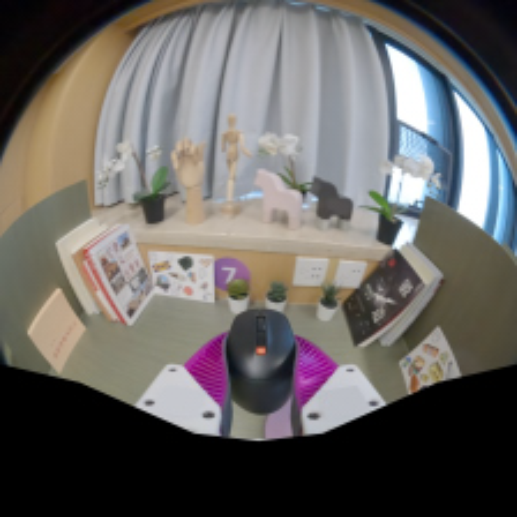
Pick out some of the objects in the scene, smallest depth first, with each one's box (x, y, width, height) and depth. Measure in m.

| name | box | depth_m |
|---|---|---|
| red and white book | [81, 261, 39, 60] | 0.390 |
| beige notebook | [72, 249, 46, 72] | 0.410 |
| red and white book | [83, 224, 69, 101] | 0.434 |
| black book | [344, 249, 81, 97] | 0.444 |
| white orchid plant | [97, 141, 71, 62] | 0.444 |
| wooden mannequin figure | [171, 138, 34, 86] | 0.476 |
| small potted plant | [362, 192, 44, 53] | 0.496 |
| small potted plant | [226, 279, 23, 35] | 0.535 |
| black horse figurine | [312, 178, 41, 50] | 0.539 |
| pink horse figurine | [254, 168, 48, 60] | 0.540 |
| white orchid plant | [258, 132, 54, 62] | 0.540 |
| small potted plant | [265, 282, 24, 30] | 0.542 |
| wooden mannequin figure | [222, 113, 30, 102] | 0.542 |
| small potted plant | [316, 284, 26, 37] | 0.543 |
| sticker sheet | [148, 252, 67, 50] | 0.571 |

